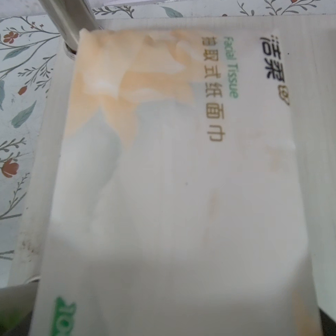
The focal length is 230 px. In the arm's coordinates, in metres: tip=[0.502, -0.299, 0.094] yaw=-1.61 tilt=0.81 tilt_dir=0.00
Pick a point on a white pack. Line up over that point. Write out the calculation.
White pack: at (171, 177)
Going straight down, the gripper lands at: (187, 278)
Gap right in the picture ≈ -0.001 m
Gap up in the picture ≈ 0.037 m
Picture right, in the arm's axes = (cos(yaw), sin(yaw)) = (cos(-1.61), sin(-1.61)) = (-0.039, -0.999)
Picture up, in the arm's axes = (-sin(yaw), cos(yaw)) = (0.999, -0.039)
Move = gap right × picture right + gap up × picture up = -0.001 × (-0.039, -0.999) + 0.037 × (0.999, -0.039) = (0.037, 0.000) m
Target = tip + move = (0.502, -0.299) + (0.037, 0.000) = (0.539, -0.299) m
Length of the move = √(0.037² + 0.000²) = 0.037 m
Lined up before the move (within 0.02 m)? 0.037 ≥ 0.02, so no
